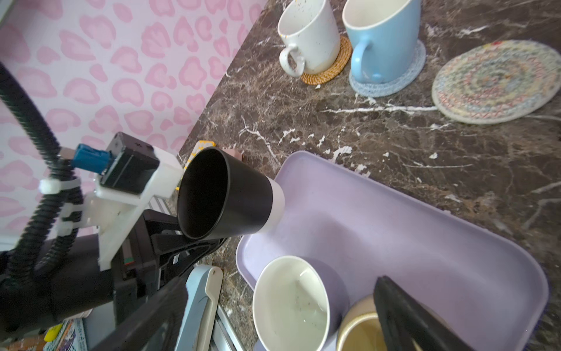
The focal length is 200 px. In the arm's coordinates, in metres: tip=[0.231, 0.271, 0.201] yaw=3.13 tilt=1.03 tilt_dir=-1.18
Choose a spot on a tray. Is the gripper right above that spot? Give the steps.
Tray: pixel (351, 223)
Going straight down, the gripper lands at: (363, 278)
Error right in the image ≈ -0.004 m
Error up in the image ≈ 0.063 m
Image right, in the arm's axes = (cos(yaw), sin(yaw)) = (cos(3.13), sin(3.13)) = (-1.000, 0.012)
Image up, in the arm's axes = (-sin(yaw), cos(yaw)) = (-0.012, -1.000)
Move = error right × image right + error up × image up = -0.004 × (-1.000, 0.012) + 0.063 × (-0.012, -1.000) = (0.003, -0.063) m
New position = tip + move = (0.231, 0.271) + (0.003, -0.063) = (0.234, 0.208) m
Distance to move = √(0.003² + (-0.063)²) = 0.063 m
Lined up (within 0.02 m)? 0.063 ≥ 0.02, so no
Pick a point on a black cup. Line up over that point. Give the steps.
Black cup: pixel (230, 201)
Going straight down, the gripper lands at: (363, 278)
Error right in the image ≈ -0.076 m
Error up in the image ≈ 0.064 m
Image right, in the arm's axes = (cos(yaw), sin(yaw)) = (cos(3.13), sin(3.13)) = (-1.000, 0.012)
Image up, in the arm's axes = (-sin(yaw), cos(yaw)) = (-0.012, -1.000)
Move = error right × image right + error up × image up = -0.076 × (-1.000, 0.012) + 0.064 × (-0.012, -1.000) = (0.075, -0.065) m
New position = tip + move = (0.231, 0.271) + (0.075, -0.065) = (0.306, 0.206) m
Distance to move = √(0.075² + (-0.065)²) = 0.099 m
Already lined up (within 0.02 m)? 0.099 ≥ 0.02, so no
